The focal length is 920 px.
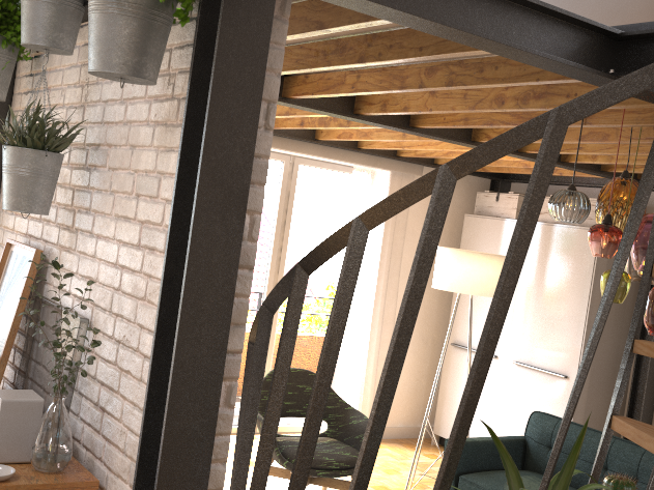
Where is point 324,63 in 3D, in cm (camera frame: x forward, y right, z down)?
(363, -1, -71)

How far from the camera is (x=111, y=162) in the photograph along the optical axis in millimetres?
2913

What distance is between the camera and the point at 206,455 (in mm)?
2209

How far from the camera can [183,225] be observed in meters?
2.26

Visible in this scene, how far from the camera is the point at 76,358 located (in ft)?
9.49

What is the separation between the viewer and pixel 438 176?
189 cm

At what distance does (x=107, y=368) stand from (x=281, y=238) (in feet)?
15.2

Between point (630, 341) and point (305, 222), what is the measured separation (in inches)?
195

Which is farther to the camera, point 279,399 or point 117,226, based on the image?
point 117,226

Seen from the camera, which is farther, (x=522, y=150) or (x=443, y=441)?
(x=443, y=441)

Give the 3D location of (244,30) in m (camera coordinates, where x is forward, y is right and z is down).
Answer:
(2.15, -0.19, -0.50)

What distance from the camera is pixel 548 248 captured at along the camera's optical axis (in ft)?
22.7

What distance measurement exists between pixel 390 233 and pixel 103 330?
4.92 meters

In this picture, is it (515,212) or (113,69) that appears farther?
(515,212)

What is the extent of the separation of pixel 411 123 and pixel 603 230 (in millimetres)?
1726

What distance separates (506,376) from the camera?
23.5ft

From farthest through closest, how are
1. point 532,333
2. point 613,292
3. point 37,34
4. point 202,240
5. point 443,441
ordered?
point 443,441 > point 532,333 > point 37,34 > point 202,240 > point 613,292

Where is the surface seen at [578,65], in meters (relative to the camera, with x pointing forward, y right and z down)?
(2.75, 0.76, -0.54)

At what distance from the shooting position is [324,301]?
7.65 metres

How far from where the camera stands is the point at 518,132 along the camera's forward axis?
1.80 metres

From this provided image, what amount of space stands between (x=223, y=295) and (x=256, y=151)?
0.39m

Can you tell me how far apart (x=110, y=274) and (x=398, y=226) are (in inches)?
197

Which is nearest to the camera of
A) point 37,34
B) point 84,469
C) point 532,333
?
point 84,469
